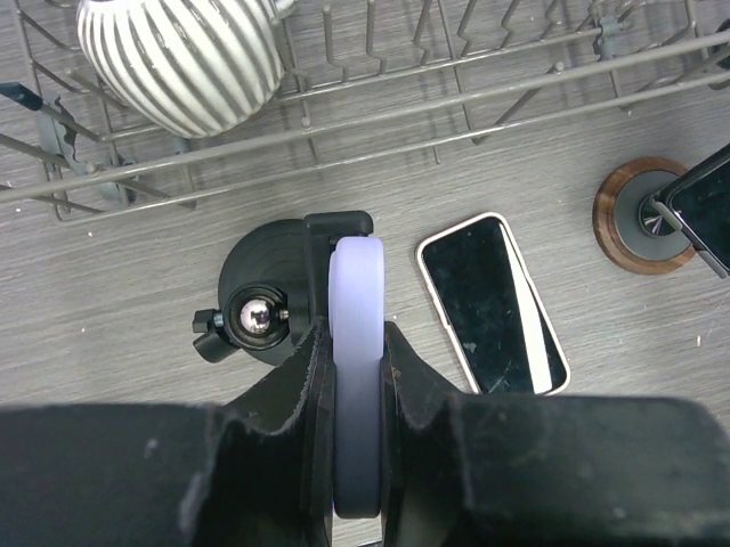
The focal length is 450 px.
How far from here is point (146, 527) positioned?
2.9 cm

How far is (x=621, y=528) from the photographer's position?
0.095 ft

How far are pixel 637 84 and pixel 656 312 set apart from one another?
18.4 cm

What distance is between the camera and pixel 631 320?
14.14 inches

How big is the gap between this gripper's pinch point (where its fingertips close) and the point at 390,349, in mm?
38

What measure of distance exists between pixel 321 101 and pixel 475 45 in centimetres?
12.9

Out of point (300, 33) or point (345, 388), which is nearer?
point (345, 388)

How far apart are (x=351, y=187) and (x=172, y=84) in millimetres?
156

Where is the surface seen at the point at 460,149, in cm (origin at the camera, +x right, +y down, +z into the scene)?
(7.3, -9.8, 34.8)

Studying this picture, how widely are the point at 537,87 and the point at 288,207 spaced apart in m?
0.206

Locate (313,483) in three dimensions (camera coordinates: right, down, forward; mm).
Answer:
(-10, 38, 81)

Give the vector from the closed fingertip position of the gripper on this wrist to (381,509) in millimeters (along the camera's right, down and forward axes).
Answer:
(7, 39, -41)

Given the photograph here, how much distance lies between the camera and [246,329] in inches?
6.83

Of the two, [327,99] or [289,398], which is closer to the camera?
[289,398]

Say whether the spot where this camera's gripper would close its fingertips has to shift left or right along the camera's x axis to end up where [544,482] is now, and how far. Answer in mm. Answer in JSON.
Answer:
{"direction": "right", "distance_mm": 16}

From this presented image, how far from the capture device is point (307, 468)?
0.250ft

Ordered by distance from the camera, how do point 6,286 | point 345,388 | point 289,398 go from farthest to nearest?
point 6,286, point 345,388, point 289,398

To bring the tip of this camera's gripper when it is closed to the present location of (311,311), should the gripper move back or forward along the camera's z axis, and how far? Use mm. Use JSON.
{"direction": "forward", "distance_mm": 24}

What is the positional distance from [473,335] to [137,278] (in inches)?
10.22

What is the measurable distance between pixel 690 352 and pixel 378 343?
0.369 metres

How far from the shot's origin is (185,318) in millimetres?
341

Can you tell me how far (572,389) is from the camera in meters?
0.358

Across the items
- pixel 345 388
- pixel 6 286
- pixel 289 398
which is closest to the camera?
pixel 289 398

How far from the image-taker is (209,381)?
343 mm

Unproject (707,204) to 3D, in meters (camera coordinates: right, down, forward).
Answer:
(0.211, -0.044, 0.273)

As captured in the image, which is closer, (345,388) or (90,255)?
(345,388)

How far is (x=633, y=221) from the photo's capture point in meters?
0.346
